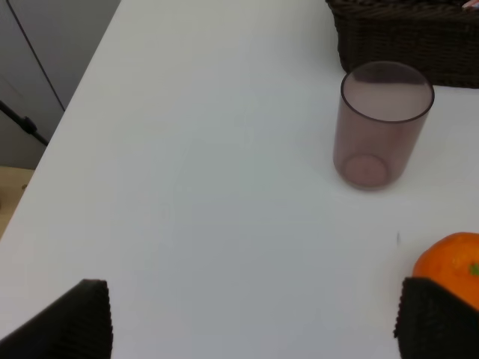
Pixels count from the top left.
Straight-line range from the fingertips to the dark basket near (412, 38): 0.34m.
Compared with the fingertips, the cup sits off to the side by 0.09m right.
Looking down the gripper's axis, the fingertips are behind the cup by 0.20m.
